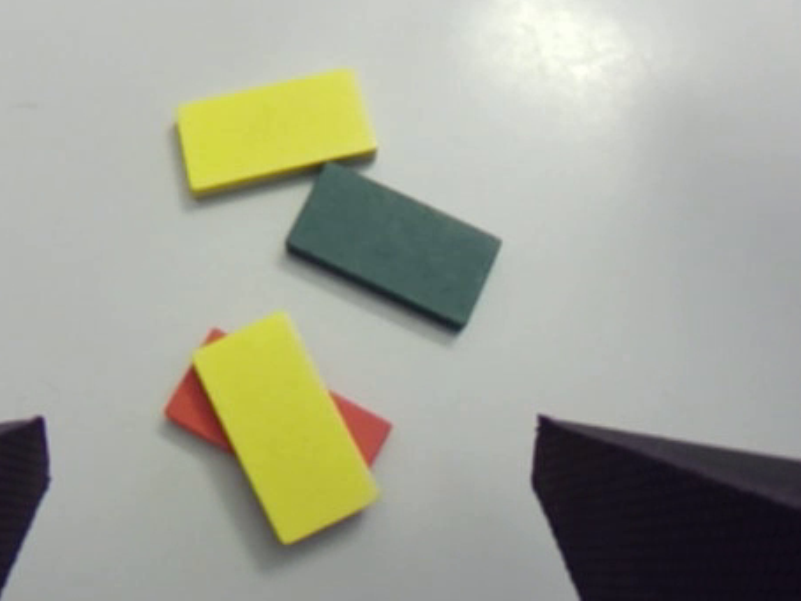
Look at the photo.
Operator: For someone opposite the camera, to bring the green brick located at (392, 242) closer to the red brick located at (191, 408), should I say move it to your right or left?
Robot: Right.
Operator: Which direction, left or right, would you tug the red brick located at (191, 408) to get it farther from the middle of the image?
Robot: Left.
